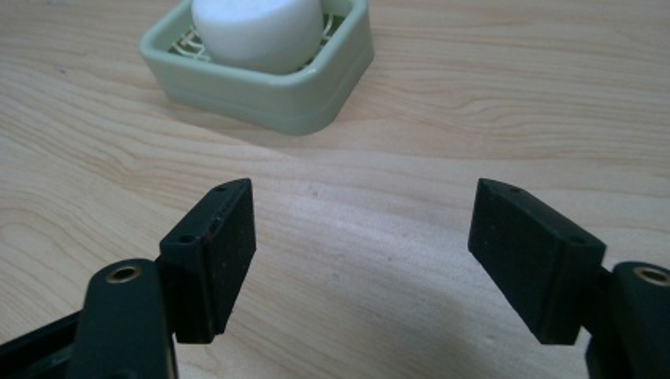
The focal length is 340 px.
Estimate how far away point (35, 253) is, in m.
0.169
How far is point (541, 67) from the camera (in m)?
0.181
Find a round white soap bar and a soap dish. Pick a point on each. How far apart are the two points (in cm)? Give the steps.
Round white soap bar: at (259, 33), depth ~ 16.0 cm
Soap dish: at (291, 103), depth ~ 16.5 cm
Difference in the image plane ~ 3.5 cm
Depth difference = 16.5 - 16.0 = 0.5 cm
Total distance = sqrt(difference in the image plane**2 + depth difference**2) = sqrt(3.5**2 + 0.5**2) = 3.5 cm
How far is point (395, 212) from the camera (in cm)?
14.9
